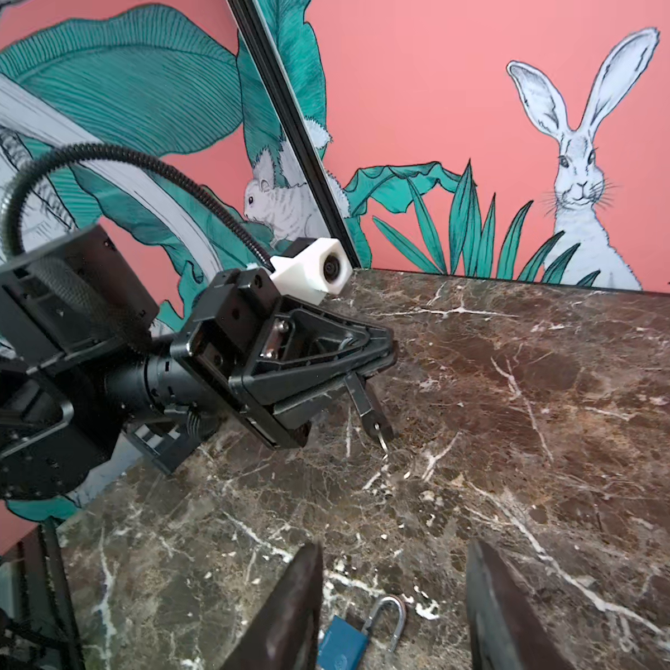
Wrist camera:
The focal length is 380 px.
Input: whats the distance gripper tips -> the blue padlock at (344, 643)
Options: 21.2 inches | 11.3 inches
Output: 11.3 inches
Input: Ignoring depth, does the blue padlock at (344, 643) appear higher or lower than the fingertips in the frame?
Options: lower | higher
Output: lower
